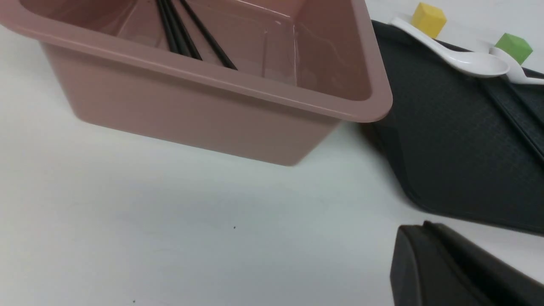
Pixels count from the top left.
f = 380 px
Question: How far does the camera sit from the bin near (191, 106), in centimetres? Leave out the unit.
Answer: 23.1

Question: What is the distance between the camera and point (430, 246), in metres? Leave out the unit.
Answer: 0.101

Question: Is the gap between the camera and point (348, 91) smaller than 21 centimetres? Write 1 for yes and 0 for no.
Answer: 0

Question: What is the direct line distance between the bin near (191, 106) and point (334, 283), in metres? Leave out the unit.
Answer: 0.141

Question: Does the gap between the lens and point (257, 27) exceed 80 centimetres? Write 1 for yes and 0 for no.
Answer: 0

